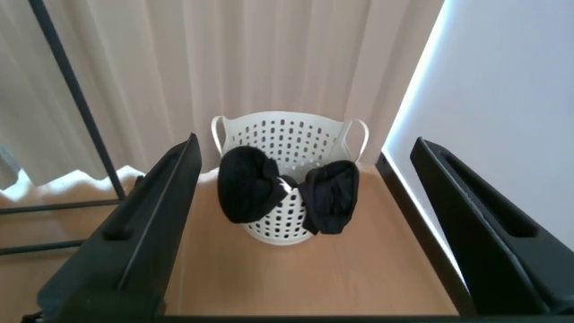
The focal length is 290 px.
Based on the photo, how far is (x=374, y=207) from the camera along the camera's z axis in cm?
116.5

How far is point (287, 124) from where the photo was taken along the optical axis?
1.058 metres

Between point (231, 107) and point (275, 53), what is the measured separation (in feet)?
0.802

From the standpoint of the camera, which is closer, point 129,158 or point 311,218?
point 311,218

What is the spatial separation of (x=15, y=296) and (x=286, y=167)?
0.918 metres

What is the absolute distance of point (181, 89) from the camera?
92.7 cm

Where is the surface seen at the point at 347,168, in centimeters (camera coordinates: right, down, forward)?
(17.4, 1.7, 80.6)

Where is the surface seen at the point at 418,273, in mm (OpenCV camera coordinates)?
(446, 372, 964)

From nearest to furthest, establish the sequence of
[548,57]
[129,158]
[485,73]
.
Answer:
[548,57], [485,73], [129,158]

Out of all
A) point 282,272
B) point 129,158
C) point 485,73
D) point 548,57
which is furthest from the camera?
point 129,158

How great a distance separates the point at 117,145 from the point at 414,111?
111.6 centimetres

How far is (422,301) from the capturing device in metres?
0.895

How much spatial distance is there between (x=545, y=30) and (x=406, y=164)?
0.598 meters

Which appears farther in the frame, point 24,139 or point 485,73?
point 24,139

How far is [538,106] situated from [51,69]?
1.249 metres

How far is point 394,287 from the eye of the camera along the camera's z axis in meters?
0.918

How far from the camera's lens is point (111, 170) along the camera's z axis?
833 millimetres

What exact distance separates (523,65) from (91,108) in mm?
1225

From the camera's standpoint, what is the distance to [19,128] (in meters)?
0.910

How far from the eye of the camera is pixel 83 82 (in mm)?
890

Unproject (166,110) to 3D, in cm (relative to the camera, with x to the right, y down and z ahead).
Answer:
(-41.8, -18.1, 102.1)

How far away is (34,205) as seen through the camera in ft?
3.399

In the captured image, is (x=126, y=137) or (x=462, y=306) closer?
(x=462, y=306)
